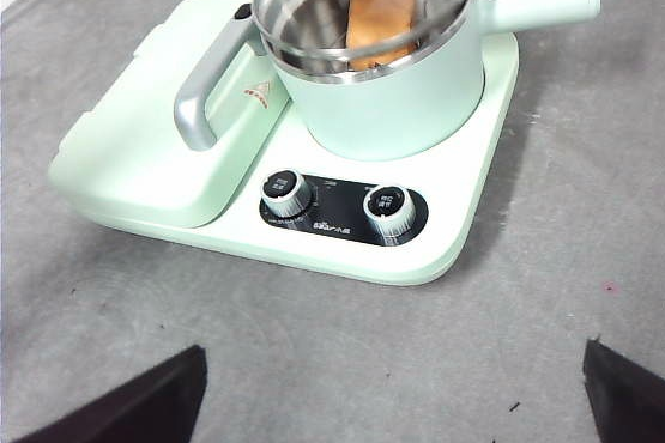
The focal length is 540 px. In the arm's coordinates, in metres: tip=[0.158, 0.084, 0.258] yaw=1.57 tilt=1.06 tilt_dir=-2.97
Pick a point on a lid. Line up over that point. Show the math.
Lid: at (302, 0)
Going straight down, the gripper lands: below the picture
Gap right in the picture ≈ -0.094 m
Gap up in the picture ≈ 0.325 m
Picture right, in the arm's axes = (cos(yaw), sin(yaw)) = (cos(1.57), sin(1.57)) = (0.001, 1.000)
Picture up, in the arm's axes = (-sin(yaw), cos(yaw)) = (-1.000, 0.001)
Move = gap right * picture right + gap up * picture up = -0.094 * (0.001, 1.000) + 0.325 * (-1.000, 0.001) = (-0.325, -0.094) m
Target = tip + move = (0.158, 0.084) + (-0.325, -0.094) = (-0.167, -0.010) m
Distance to move = sqrt((-0.325)^2 + (-0.094)^2) = 0.338 m
Lined up already (within 0.02 m)? 0.338 >= 0.02, so no
